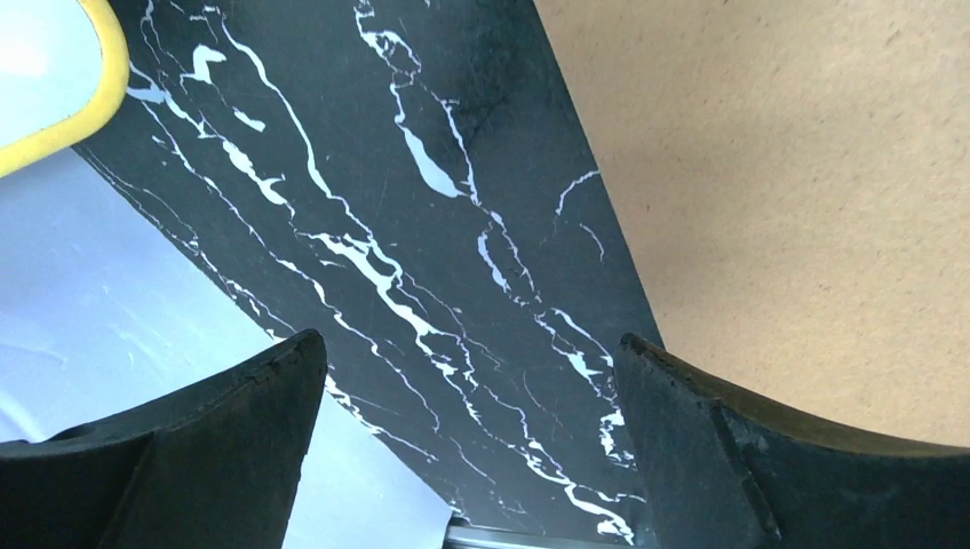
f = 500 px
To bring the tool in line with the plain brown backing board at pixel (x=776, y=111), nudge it right.
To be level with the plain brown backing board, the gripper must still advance 2.1 cm.
